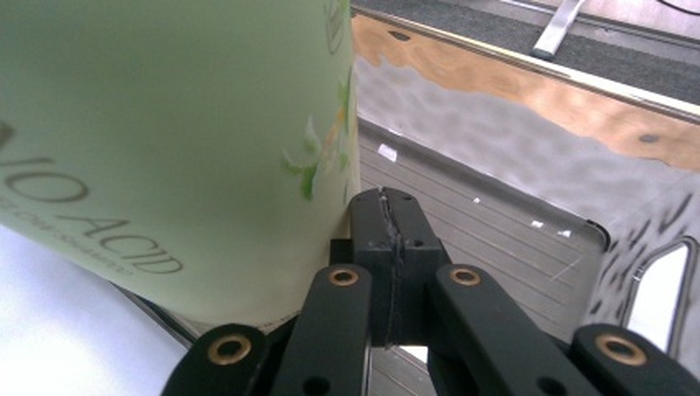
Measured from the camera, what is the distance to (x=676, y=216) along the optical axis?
134 millimetres

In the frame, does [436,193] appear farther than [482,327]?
Yes

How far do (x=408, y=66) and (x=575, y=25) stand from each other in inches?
56.24

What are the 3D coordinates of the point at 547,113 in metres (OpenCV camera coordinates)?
(0.087, -0.038, 0.156)

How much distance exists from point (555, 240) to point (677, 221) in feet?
0.18

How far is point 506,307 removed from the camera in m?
0.06

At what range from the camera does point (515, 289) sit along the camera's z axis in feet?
0.57

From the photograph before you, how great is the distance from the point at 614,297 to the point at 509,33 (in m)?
1.38

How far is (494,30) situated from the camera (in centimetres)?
129.6

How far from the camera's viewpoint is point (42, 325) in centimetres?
17.7

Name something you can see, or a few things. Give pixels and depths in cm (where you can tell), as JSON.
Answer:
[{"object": "green bottle", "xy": [167, 139]}, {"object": "tray floor", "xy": [497, 231], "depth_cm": 18.8}]

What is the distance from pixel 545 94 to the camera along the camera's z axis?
150 millimetres

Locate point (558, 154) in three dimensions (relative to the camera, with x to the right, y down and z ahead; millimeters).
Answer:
(99, -21, 168)

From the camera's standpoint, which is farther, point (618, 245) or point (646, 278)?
point (618, 245)

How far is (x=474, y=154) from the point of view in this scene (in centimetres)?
20.0

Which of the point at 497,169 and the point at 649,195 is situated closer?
the point at 649,195

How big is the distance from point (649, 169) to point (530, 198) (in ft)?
0.18

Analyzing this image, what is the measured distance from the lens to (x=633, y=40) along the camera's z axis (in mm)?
1200
